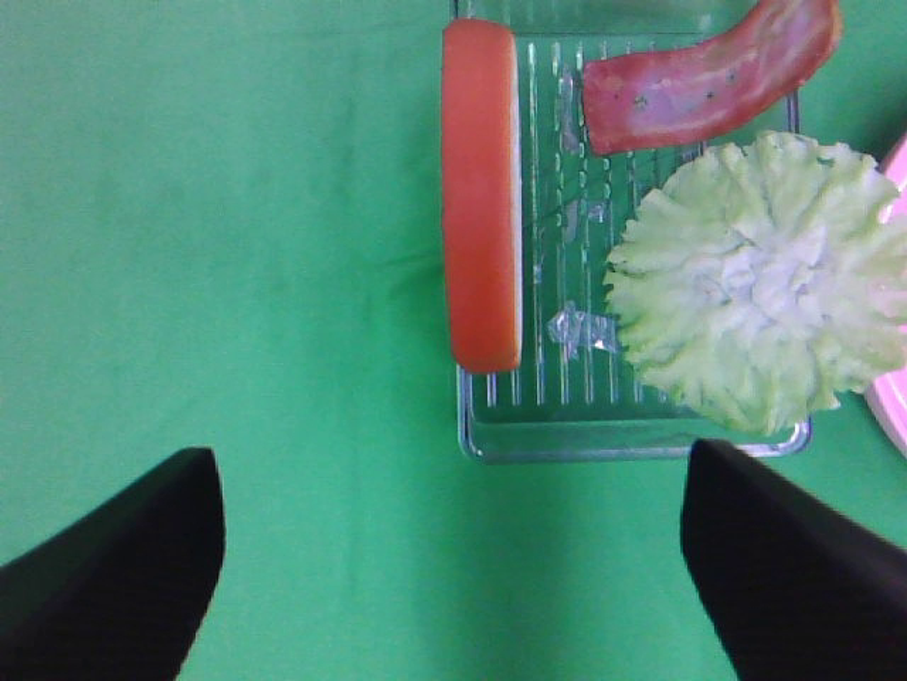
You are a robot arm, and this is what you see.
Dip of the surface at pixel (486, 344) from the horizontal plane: 40 degrees
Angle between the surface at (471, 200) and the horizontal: 6 degrees
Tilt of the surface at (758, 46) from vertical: 9 degrees
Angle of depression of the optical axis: 86 degrees
